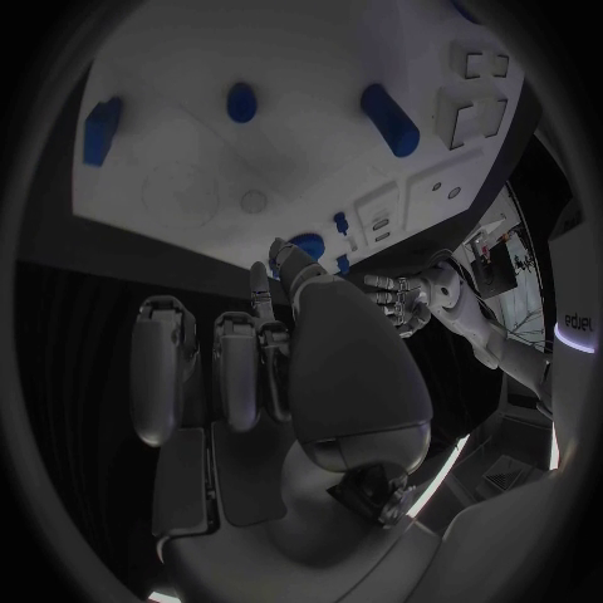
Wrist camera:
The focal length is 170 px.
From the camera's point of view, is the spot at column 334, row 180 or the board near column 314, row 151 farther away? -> spot at column 334, row 180
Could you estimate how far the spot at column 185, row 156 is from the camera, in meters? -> 0.085
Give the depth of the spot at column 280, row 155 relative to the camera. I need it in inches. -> 3.8
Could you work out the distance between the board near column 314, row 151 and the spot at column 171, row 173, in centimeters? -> 10.5
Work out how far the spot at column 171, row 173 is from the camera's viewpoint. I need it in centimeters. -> 9.0
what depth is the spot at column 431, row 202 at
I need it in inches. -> 7.3
